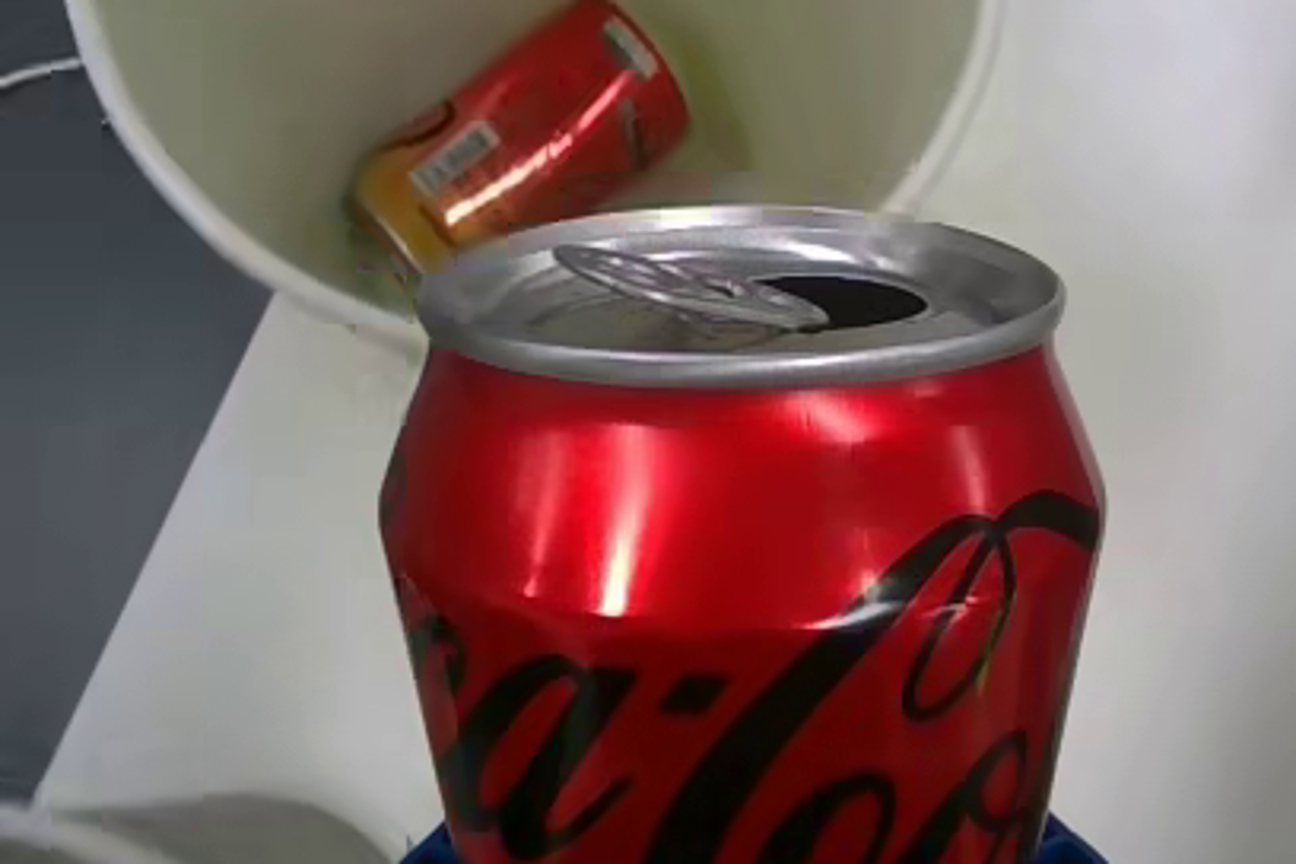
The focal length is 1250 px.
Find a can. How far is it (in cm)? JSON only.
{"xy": [586, 103], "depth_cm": 47.7}
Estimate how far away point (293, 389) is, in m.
0.487
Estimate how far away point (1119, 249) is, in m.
0.544
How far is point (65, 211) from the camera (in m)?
1.264
